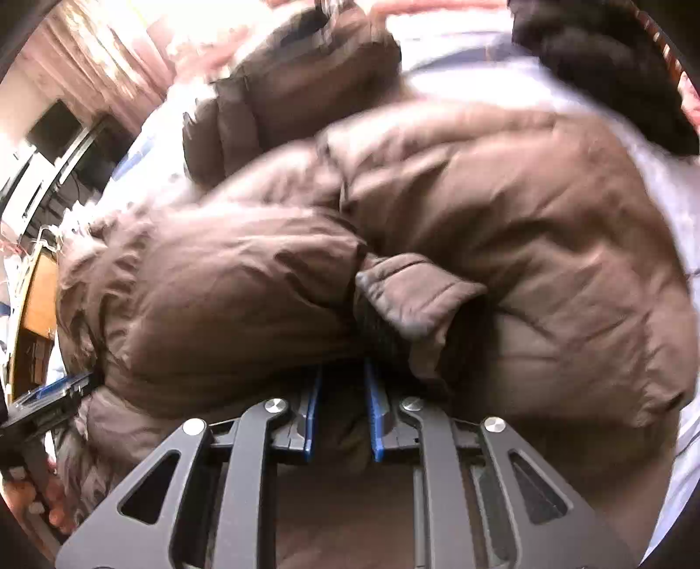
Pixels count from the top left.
Say the depth of the sleeve cuff at (x=416, y=298).
7.6 centimetres
the camera and the jacket at (x=502, y=197) more than 4 centimetres apart?
yep
What's the 3D distance the sleeve cuff at (x=416, y=298) to the jacket at (x=502, y=197)?
4.6 centimetres
how far away is the point at (x=292, y=258) from the camera in this shot
8.6 centimetres
Please report the distance between the lens and the point at (x=415, y=191).
9.0 centimetres
